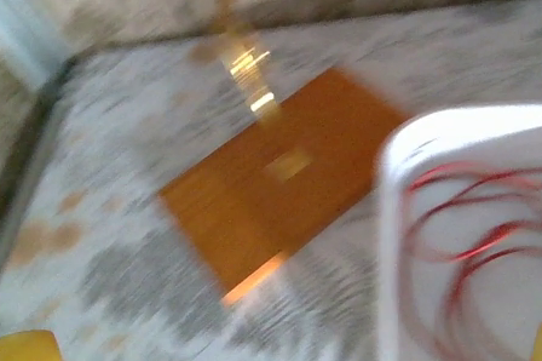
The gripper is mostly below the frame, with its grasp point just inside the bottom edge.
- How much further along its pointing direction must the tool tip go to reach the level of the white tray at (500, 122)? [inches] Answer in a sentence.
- The approach-axis offset between the TCP and the white tray at (500, 122) is 9.4 inches.
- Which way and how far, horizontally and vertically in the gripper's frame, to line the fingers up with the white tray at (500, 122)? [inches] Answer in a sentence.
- The in-plane displacement from the gripper axis to the white tray at (500, 122) amounts to 5.7 inches right and 1.4 inches down.
